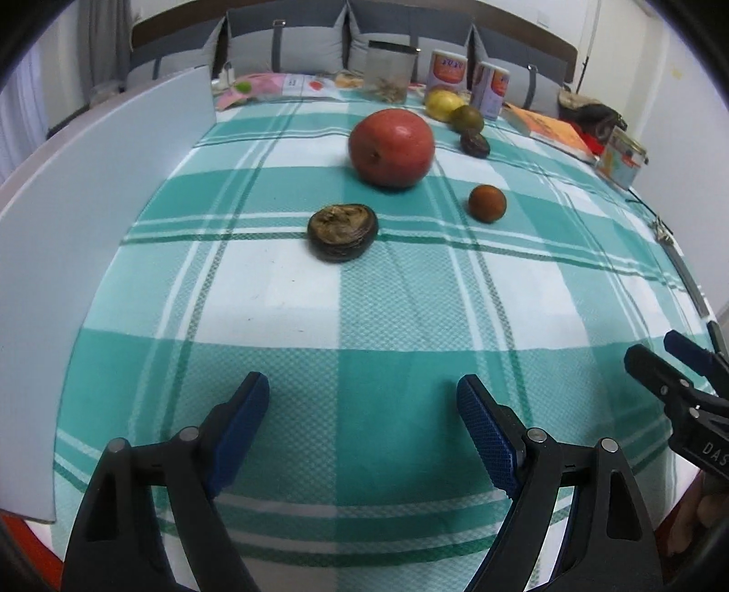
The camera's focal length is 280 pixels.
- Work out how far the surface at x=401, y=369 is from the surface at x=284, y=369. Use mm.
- 54 mm.
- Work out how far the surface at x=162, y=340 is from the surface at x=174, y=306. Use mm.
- 22 mm.
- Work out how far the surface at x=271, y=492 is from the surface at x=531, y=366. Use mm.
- 142 mm.
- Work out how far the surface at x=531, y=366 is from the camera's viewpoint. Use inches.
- 5.2 in.
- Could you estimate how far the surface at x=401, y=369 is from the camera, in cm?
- 12.7 cm.
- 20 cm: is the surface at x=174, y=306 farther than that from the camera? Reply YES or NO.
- NO.
